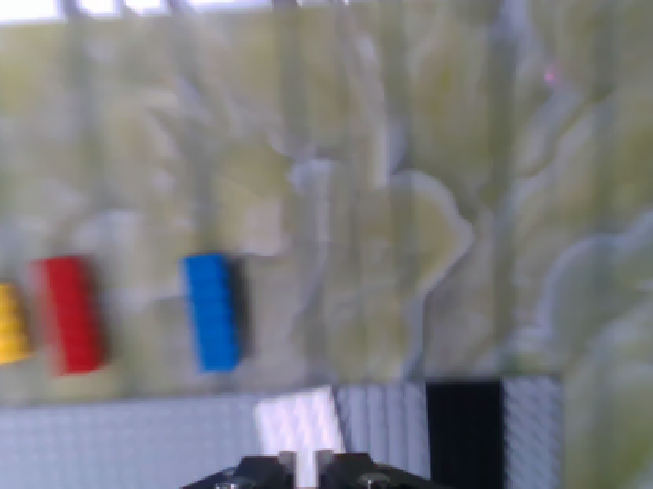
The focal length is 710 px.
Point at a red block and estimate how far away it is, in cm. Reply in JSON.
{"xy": [60, 272], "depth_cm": 32.6}
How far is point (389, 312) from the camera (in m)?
0.340
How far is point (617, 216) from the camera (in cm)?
33.8
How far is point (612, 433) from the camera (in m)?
0.350
